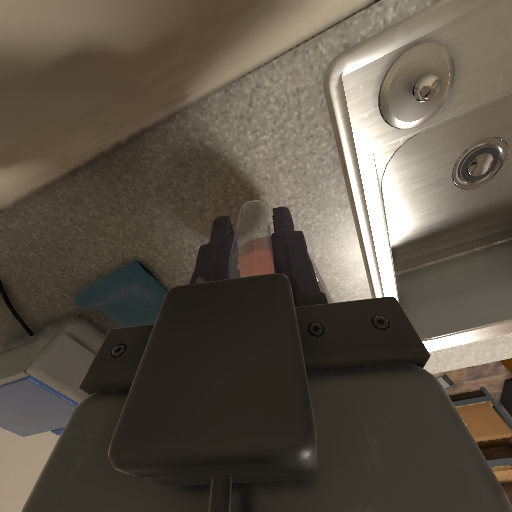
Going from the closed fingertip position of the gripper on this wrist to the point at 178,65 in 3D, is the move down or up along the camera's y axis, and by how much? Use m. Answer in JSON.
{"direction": "up", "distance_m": 0.066}

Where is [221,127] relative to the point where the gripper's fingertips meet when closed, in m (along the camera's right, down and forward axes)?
(-0.036, -0.119, 0.092)

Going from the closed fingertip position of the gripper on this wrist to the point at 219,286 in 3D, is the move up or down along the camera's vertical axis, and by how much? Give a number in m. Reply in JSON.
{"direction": "down", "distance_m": 0.025}

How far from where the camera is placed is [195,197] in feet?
0.957

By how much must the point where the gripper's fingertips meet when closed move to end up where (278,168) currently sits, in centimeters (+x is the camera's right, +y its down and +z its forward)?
(2.7, -8.4, 11.5)

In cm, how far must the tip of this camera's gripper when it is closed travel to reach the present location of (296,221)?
16.3

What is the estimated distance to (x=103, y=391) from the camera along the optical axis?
0.066 metres

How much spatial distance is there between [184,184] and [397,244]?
47.1cm

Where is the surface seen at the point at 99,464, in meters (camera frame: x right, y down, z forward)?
(-0.034, 0.045, 0.051)

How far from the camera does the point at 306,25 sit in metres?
0.157

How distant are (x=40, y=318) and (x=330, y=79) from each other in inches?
22.25

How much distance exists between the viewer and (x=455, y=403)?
2.191m

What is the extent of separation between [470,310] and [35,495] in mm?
601

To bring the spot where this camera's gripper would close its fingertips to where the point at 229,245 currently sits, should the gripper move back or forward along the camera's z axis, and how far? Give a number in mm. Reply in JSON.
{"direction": "back", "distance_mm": 31}

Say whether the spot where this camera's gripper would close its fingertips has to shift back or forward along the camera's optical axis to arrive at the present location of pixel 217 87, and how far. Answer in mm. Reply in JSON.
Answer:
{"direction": "forward", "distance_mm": 63}

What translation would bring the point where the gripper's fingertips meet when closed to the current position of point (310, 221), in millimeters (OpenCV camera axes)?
(73, -28, 151)

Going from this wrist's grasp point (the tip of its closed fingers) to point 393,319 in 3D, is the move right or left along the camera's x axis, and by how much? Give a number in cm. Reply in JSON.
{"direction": "right", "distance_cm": 3.9}

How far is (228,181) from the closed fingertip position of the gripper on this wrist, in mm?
146

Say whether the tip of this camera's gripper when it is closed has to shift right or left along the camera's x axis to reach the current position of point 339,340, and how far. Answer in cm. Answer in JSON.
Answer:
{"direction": "right", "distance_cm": 2.4}

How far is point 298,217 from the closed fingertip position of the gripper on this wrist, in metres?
0.162
